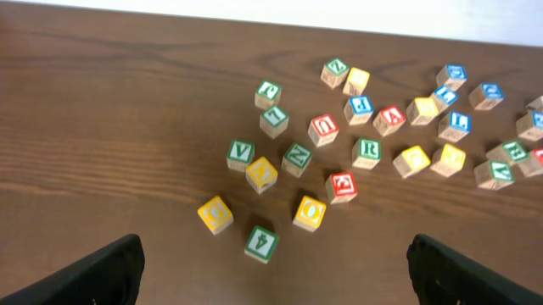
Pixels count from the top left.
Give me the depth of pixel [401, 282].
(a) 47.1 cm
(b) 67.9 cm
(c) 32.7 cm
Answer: (c) 32.7 cm
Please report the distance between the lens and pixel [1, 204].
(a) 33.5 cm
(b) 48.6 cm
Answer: (a) 33.5 cm
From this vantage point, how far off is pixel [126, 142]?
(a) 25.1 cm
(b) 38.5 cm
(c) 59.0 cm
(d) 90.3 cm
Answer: (b) 38.5 cm
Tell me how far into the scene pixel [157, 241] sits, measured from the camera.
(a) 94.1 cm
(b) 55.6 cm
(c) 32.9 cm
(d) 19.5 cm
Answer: (c) 32.9 cm
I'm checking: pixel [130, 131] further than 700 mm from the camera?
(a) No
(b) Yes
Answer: (a) No
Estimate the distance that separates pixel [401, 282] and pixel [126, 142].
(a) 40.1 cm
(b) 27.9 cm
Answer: (a) 40.1 cm
